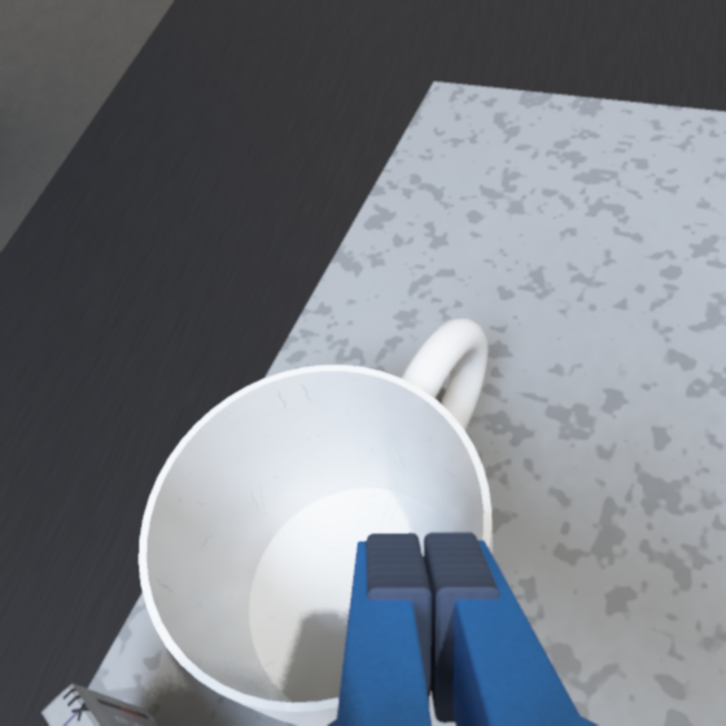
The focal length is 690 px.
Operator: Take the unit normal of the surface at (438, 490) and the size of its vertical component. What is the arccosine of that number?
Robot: 84°
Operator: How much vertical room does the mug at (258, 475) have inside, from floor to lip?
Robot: 6.1 cm
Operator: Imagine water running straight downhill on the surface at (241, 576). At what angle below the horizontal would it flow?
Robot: 82°
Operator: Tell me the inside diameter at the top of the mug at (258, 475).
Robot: 7.2 cm
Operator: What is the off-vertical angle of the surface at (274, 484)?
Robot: 5°
